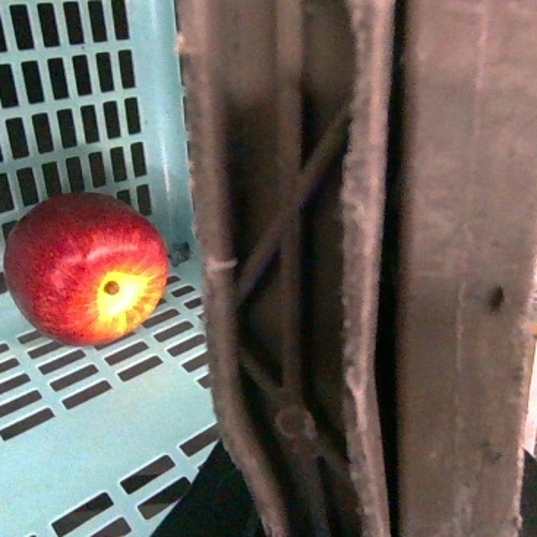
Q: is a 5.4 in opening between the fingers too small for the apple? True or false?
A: False
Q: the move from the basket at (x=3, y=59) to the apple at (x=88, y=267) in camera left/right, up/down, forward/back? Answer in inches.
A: 1.8 to the right, 3.8 down and 0.5 back
